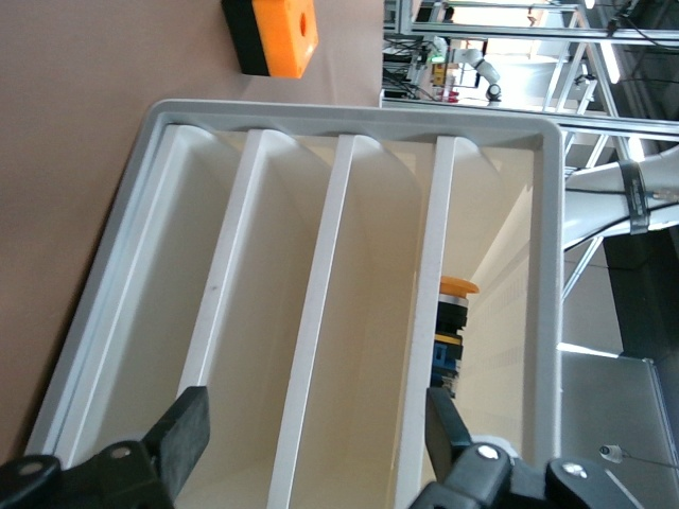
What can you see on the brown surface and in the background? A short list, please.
Divided bin, orange-and-black block, metal frame, white robot arm, lights
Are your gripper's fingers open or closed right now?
They are open, with a wide gap between them.
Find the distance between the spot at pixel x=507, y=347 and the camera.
261 mm
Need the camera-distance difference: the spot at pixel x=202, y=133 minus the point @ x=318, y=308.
63 mm
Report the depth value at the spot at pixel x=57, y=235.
247 mm
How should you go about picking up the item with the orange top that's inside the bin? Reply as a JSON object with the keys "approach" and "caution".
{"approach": "Line the fingers up over the right-hand compartment, narrow the opening to fit, lower in and close gently on the item", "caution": "Avoid hitting the divider and the bin's side wall"}
